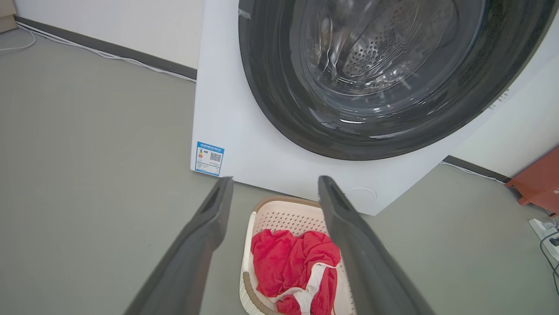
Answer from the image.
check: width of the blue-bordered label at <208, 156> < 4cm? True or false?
false

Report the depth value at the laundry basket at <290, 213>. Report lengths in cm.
roughly 54.3cm

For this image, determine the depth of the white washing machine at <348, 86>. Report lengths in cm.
roughly 46.9cm

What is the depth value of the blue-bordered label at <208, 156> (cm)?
roughly 62.7cm

